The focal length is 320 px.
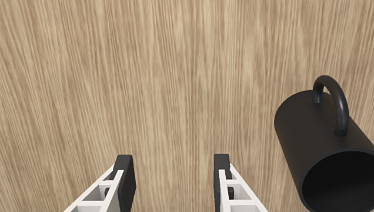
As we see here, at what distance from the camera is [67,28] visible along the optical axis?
0.333m

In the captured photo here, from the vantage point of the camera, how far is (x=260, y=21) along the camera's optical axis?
12.52 inches

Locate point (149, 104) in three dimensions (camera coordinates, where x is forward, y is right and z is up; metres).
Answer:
(0.367, -0.043, 0.003)

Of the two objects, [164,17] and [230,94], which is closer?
[164,17]

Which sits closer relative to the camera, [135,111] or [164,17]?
[164,17]

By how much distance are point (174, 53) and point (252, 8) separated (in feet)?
0.299

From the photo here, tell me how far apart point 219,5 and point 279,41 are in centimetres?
7.1

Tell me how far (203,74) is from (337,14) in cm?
14.5

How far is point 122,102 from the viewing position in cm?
36.8

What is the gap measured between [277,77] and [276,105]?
0.114ft

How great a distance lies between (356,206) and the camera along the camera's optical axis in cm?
28.7

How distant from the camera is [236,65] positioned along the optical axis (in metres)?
0.340

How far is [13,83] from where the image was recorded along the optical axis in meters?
0.365

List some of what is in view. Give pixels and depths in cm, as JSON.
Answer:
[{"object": "mug", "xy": [318, 139], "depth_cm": 27.2}]

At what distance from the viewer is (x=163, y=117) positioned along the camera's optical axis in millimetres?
374

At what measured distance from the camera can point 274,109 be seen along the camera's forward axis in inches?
14.23

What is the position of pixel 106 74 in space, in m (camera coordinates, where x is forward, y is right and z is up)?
(0.353, -0.088, 0.035)
